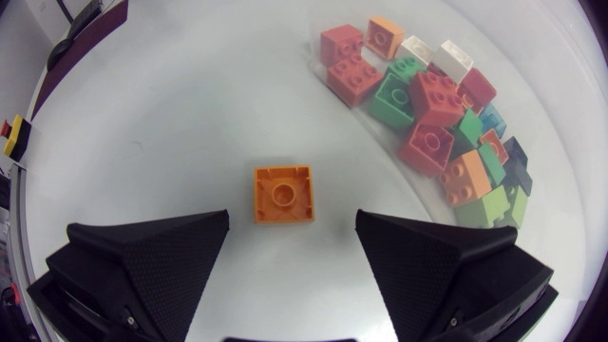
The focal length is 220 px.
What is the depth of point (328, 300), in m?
0.112
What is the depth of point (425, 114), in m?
0.092
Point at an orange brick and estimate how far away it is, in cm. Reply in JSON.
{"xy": [281, 181], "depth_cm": 12.7}
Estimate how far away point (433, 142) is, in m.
0.096
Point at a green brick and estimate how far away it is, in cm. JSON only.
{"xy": [391, 109], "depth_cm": 11.5}
